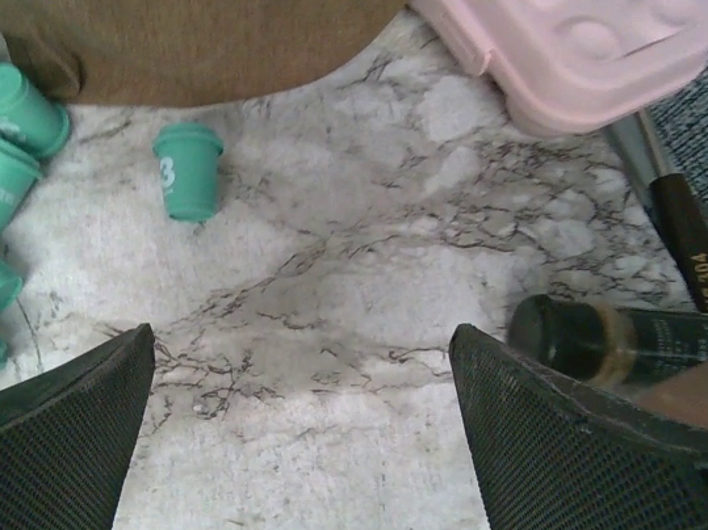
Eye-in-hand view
If a hook dragged the pink tray @ [586, 41] horizontally until it lined up with the picture's centre, would it move right or left? Answer: left
If you counted objects on each side of the photo's vertical midline, which side's count, left or right, would include the pink tray @ [586, 41]? Answer: right
